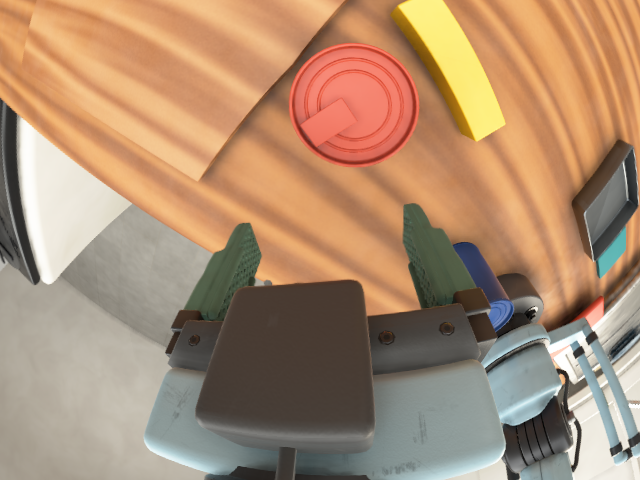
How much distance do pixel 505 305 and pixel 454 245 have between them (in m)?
0.089

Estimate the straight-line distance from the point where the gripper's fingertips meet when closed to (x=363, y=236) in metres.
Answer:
0.103

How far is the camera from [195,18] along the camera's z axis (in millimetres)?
124

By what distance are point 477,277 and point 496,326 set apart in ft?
0.207

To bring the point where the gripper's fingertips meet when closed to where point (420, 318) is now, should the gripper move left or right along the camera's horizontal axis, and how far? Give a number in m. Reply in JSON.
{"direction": "right", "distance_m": 0.024}

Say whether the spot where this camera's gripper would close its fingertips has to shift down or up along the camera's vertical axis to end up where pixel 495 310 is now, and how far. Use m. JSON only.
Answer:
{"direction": "down", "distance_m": 0.072}

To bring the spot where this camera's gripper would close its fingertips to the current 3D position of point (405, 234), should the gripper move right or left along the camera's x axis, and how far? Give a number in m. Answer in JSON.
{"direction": "right", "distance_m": 0.046}

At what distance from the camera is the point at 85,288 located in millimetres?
1891

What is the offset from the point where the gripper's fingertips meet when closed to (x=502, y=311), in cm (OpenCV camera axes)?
(17.1, 7.4, 3.4)

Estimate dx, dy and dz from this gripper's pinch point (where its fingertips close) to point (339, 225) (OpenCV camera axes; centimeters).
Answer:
(1.4, -0.9, 8.8)

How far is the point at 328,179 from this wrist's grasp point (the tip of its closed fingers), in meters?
0.078

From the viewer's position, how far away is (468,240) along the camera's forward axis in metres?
0.250

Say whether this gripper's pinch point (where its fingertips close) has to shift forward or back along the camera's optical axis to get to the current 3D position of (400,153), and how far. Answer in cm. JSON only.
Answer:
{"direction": "forward", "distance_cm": 4.4}

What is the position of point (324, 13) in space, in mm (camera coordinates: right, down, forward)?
(3, -160, 128)

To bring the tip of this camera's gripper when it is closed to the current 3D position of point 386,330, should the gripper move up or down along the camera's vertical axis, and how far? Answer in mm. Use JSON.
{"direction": "down", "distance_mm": 31}

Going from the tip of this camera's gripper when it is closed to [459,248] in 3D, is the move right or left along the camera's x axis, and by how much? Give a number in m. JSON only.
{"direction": "right", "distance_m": 0.147}

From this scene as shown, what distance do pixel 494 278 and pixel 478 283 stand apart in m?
0.023

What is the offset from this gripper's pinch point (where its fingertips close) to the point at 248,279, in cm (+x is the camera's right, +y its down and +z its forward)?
(-4.7, 2.9, -1.4)

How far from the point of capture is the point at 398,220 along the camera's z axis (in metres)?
0.240

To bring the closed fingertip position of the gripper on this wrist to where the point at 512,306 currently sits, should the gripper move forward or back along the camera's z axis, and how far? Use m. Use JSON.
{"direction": "forward", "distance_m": 0.025}
